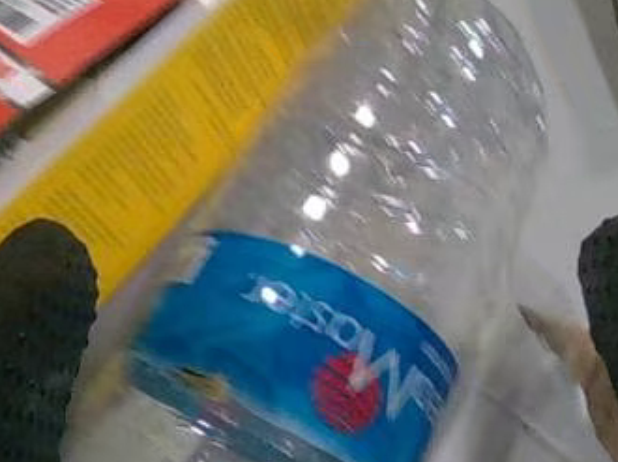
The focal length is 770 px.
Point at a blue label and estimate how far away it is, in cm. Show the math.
Position in the image: (309, 346)
Edges: (182, 282), (435, 418)
Span in pixels = √((435 - 182)² + (418 - 282)²) = 287 px
Real span ≈ 4.0 cm
Depth = focal length · real span / span in pixels = 770 · 4.0 / 287 = 10.7 cm
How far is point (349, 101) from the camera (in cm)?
12.8
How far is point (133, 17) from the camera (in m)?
0.145
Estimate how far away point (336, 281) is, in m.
0.107
